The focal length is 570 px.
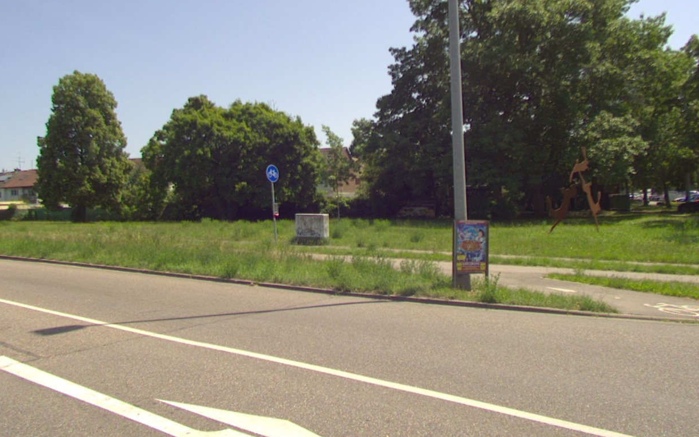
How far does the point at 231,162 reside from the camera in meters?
45.2

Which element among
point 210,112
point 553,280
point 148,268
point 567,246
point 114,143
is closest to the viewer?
point 553,280

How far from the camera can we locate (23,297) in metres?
9.96

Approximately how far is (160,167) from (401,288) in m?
40.5

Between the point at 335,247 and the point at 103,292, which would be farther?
the point at 335,247

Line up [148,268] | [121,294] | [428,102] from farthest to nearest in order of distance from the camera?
[428,102] > [148,268] > [121,294]

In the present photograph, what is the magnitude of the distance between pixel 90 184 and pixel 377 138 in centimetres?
2989

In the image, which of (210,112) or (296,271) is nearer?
(296,271)

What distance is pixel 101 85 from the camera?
187 feet

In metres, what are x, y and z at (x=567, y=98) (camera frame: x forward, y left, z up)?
(36.23, -13.50, 7.29)

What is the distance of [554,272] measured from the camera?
12.7m

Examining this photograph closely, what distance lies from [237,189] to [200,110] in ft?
42.7

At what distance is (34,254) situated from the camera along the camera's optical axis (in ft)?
57.6

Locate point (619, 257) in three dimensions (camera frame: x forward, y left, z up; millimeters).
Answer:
(15913, -7228, -999)

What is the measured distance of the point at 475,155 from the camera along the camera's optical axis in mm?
35808

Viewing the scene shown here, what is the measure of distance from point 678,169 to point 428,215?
21750 mm

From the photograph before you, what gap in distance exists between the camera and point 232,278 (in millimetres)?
11775

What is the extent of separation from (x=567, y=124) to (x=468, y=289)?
32828mm

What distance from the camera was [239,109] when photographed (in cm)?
4780

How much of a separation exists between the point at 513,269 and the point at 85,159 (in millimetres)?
50190

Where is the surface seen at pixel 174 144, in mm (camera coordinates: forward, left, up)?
(43940, 13878, 5725)

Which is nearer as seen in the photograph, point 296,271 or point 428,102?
point 296,271

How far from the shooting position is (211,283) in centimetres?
1181
